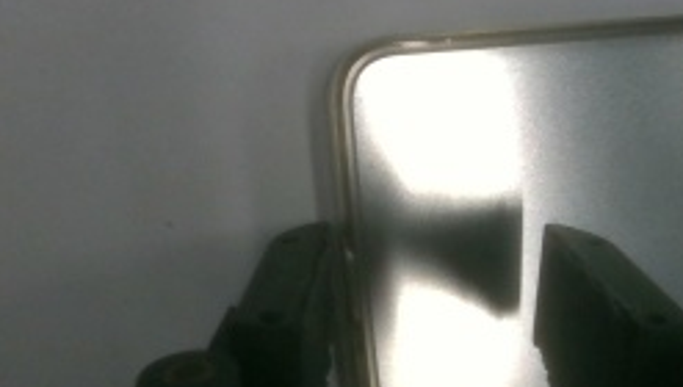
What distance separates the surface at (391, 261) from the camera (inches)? 4.3 in
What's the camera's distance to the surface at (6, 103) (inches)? 3.8 in
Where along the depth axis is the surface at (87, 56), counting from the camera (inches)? 3.8 in
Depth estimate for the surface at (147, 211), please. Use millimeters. 102 mm
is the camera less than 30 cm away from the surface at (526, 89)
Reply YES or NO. YES
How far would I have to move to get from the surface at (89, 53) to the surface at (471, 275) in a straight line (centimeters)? 7.5 cm
